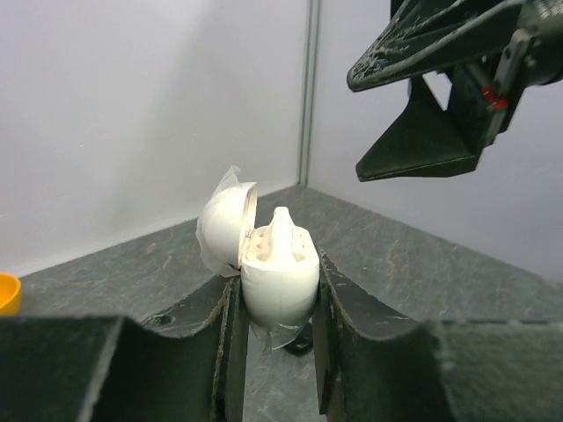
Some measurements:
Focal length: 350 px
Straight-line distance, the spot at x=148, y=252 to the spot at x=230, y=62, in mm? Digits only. 452
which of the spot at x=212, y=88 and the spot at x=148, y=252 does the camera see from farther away spot at x=212, y=88
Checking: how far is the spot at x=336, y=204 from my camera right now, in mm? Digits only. 908
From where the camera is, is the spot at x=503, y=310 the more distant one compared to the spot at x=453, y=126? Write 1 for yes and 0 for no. 1
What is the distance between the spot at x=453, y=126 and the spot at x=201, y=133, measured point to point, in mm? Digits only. 627
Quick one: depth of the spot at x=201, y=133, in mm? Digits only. 777
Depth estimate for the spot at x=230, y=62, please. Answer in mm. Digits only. 773
